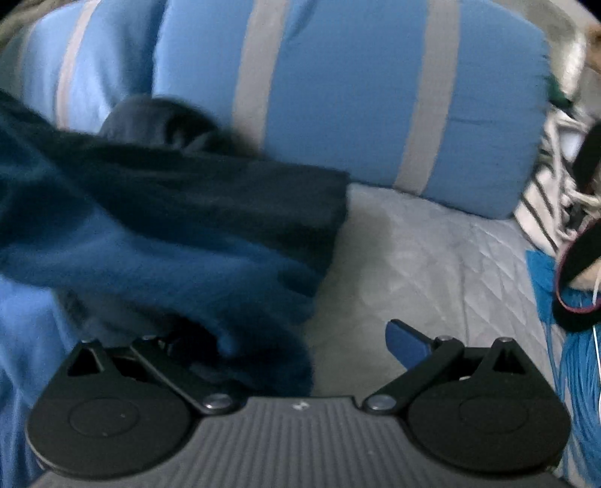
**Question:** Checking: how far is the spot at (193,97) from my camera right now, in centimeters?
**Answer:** About 32.3 centimeters.

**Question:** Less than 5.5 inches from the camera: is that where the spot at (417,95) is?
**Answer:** no

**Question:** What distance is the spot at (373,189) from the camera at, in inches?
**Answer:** Maybe 13.6 inches.

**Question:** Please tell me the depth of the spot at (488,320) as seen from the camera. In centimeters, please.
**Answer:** About 23.1 centimeters.

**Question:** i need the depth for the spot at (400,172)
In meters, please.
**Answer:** About 0.332 meters from the camera.

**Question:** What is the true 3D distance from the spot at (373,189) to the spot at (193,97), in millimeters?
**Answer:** Just about 277 millimeters.

